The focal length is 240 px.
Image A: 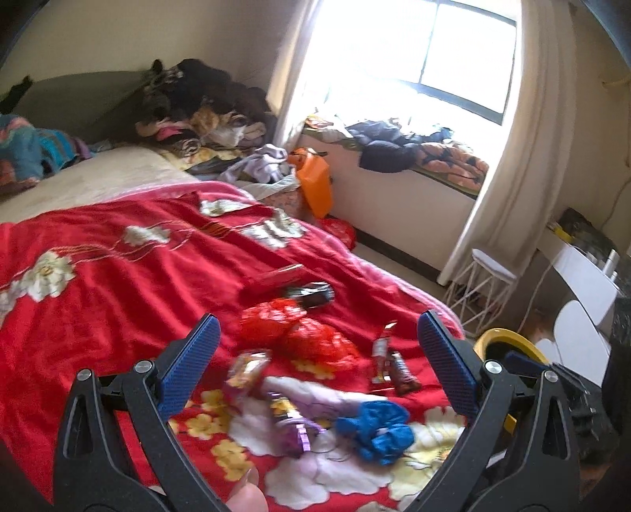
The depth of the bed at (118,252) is 33cm.
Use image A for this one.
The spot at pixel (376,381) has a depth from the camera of 25cm.
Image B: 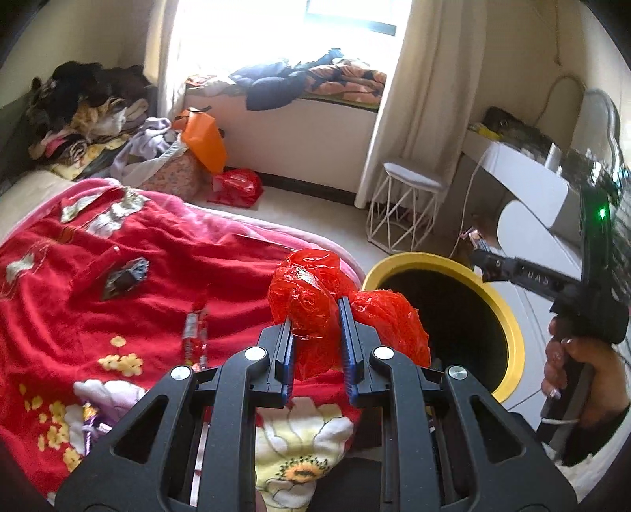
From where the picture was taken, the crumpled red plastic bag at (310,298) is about 10cm away.
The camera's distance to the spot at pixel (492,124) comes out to 94cm.
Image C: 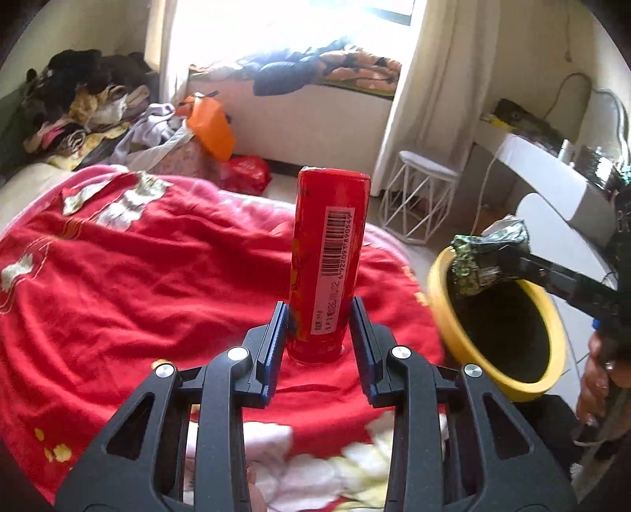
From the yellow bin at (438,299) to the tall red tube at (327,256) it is 21cm.
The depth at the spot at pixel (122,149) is 92cm.
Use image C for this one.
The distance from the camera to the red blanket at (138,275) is 22cm.
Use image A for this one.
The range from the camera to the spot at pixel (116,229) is 37cm.
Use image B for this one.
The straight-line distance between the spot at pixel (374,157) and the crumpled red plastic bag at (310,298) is 119cm.
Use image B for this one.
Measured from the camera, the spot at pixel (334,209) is 153cm away.
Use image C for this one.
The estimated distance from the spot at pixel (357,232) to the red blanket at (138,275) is 25cm.
